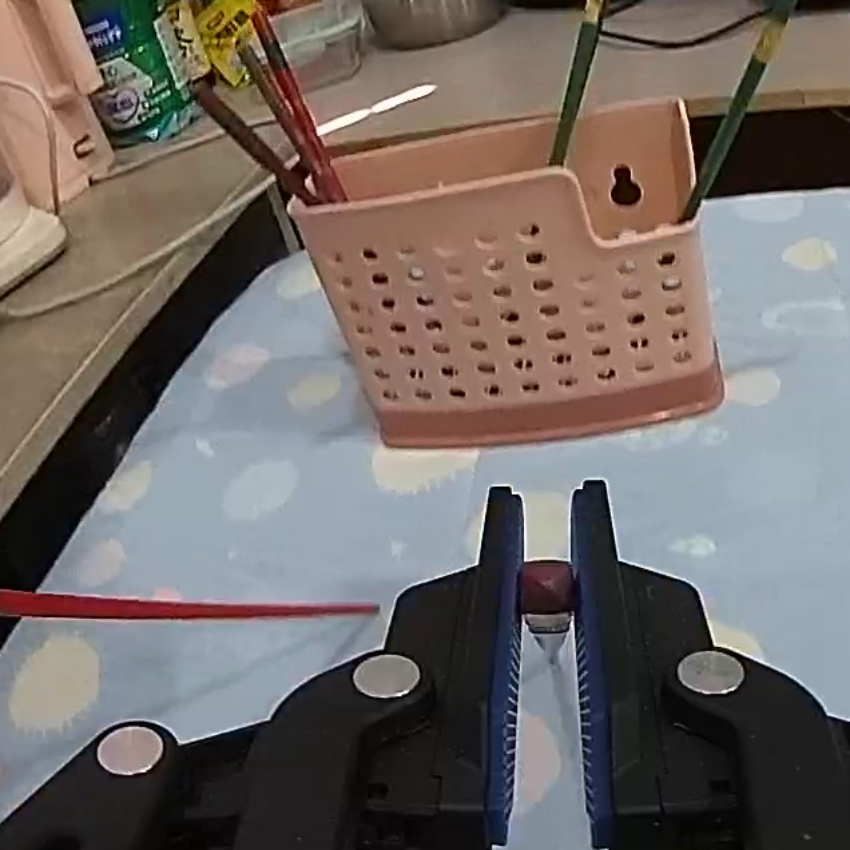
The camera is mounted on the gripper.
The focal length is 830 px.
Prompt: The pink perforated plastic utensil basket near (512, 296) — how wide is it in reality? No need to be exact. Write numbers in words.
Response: One hundred seventy-seven millimetres.

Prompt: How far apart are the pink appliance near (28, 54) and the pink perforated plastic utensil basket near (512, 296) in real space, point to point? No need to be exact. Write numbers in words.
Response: Five hundred ninety-six millimetres.

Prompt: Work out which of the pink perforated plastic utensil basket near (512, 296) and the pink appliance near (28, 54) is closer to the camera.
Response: The pink perforated plastic utensil basket.

